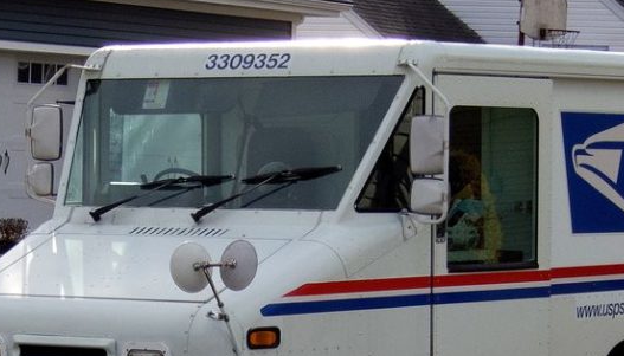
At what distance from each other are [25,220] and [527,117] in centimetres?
1441

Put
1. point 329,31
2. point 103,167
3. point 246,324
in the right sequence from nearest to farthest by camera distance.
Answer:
point 246,324 < point 103,167 < point 329,31

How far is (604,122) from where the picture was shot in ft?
33.4

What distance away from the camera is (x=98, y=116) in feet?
31.4

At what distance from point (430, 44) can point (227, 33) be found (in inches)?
642

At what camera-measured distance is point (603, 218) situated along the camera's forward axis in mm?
10141

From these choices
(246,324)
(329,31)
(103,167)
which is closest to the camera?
(246,324)

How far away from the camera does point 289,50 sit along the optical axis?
925 centimetres

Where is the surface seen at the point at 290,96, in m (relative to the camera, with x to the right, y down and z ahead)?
(-0.10, -0.40, 9.12)

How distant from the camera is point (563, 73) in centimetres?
987

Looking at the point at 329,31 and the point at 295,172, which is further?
the point at 329,31

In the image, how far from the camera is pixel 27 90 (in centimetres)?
2324

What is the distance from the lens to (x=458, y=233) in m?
9.26

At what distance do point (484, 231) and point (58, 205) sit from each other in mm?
2179

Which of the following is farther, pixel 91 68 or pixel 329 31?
pixel 329 31

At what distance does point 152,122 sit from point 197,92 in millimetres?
277

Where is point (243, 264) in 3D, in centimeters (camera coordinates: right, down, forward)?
(-29, 37, 794)

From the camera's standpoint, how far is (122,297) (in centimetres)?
819

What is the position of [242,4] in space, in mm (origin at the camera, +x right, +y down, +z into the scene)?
(-927, -2306, 24662)

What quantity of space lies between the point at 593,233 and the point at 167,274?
2.79 metres

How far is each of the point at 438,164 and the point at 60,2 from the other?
15.2 metres

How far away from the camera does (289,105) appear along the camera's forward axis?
9088mm
